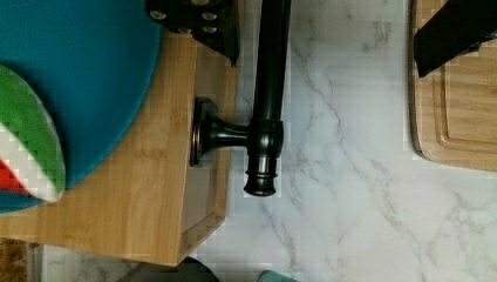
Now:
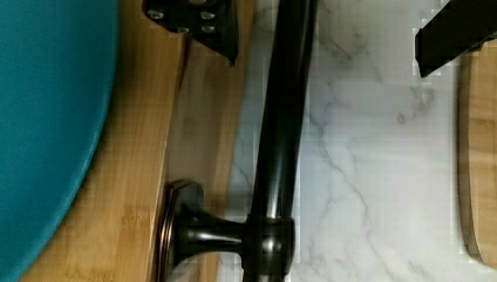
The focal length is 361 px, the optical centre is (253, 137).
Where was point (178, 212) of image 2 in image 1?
[203, 119]
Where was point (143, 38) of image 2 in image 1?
out of view
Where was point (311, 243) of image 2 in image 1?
[298, 149]
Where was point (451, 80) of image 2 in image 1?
[404, 14]
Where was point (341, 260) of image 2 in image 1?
[321, 160]
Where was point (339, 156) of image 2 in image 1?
[319, 82]
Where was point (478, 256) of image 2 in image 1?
[421, 152]
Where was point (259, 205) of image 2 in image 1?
[258, 112]
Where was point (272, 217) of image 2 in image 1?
[267, 120]
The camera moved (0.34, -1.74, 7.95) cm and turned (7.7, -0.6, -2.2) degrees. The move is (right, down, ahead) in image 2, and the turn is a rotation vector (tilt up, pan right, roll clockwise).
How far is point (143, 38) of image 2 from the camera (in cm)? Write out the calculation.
In image 1: out of view, so can't triangulate
Depth by eye ≈ 15.6 cm
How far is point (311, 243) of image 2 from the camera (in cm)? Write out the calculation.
In image 1: (298, 149)
Lens distortion: small
Without the rotation = (298, 149) rotated by (-7.7, 0.6, 2.2) degrees = (301, 200)
Parallax in y = 200 - 243 = -43 px
Pixels from centre = 200 - 137 = 63 px
Depth = (focal length * move down - pixels from centre * move ahead) / parallax = (361 * (-1.74) - 63 * 7.95) / (-43) = (-628.14 - 500.85) / (-43) = -1128.99 / (-43) = 26.3 cm
